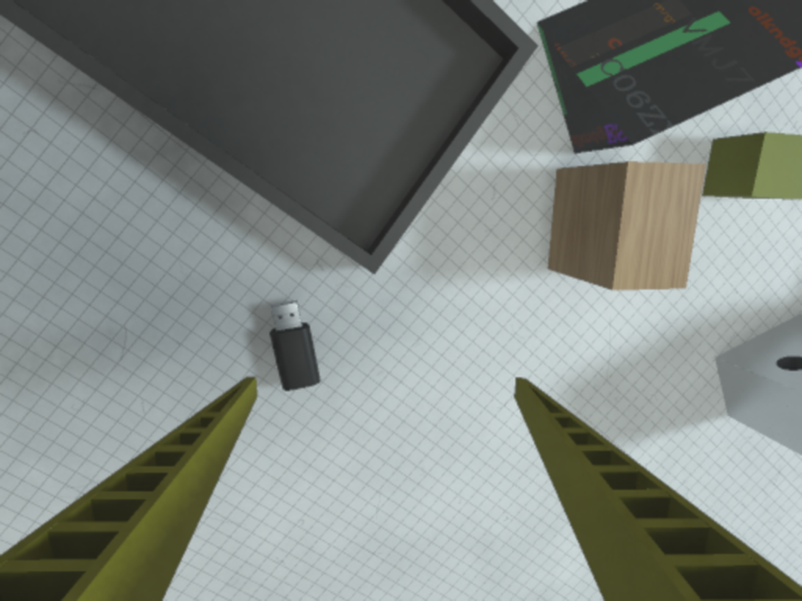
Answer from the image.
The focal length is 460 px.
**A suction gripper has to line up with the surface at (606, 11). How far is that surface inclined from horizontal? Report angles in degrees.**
roughly 35°

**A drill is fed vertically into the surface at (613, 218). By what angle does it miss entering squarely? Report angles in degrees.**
roughly 89°

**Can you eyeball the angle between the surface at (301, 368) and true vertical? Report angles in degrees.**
roughly 88°

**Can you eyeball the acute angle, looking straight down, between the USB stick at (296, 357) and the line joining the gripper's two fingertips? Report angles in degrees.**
roughly 81°

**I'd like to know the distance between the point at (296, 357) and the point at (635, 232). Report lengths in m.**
roughly 0.156 m

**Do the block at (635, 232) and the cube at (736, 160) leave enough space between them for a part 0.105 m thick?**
nope

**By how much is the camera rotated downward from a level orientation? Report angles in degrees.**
roughly 73°

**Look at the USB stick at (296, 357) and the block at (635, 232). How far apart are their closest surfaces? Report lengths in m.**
roughly 0.125 m

